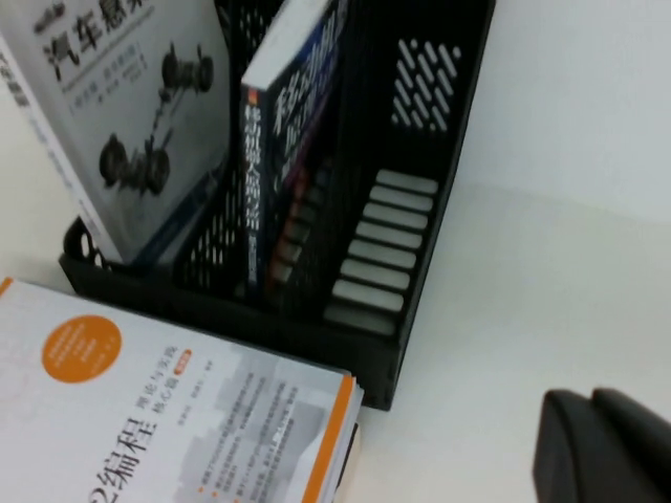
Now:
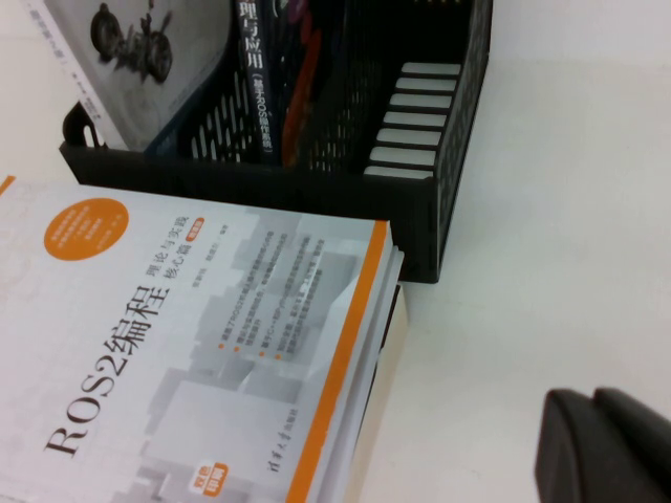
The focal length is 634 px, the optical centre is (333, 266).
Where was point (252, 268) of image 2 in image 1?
[232, 411]
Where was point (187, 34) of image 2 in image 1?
[184, 146]
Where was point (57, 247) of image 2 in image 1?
[54, 366]
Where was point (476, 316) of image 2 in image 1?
[420, 447]
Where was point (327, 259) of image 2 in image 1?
[299, 408]
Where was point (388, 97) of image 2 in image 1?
[362, 206]
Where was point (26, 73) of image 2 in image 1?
[17, 132]
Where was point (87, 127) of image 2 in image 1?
[84, 235]
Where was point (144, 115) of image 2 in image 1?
[139, 226]
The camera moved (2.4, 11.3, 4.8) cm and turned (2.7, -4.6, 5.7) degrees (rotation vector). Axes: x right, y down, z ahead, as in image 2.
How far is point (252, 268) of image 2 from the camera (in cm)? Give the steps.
Same point in image 1: (232, 411)
Lens distortion: small
Without the rotation = (232, 411) rotated by (-2.7, 4.6, -5.7) degrees = (299, 448)
Shift in y = 448 - 268 = 180 px
Pixels from centre = 448 - 266 = 182 px
Depth = (focal length · move down - pixels from centre · move ahead) / shift = (634 · 11.3 - 182 · 4.8) / 180 = (7164.2 - 873.6) / 180 = 6290.6 / 180 = 34.9 cm
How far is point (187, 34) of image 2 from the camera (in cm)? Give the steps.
Same point in image 1: (184, 146)
Lens distortion: small
Without the rotation = (184, 146) rotated by (-2.7, 4.6, -5.7) degrees = (228, 191)
Shift in y = 191 - 34 = 157 px
Pixels from centre = 191 - 266 = -75 px
Depth = (focal length · move down - pixels from centre · move ahead) / shift = (634 · 11.3 - (-75) · 4.8) / 157 = (7164.2 - (-360)) / 157 = 7524.2 / 157 = 47.9 cm
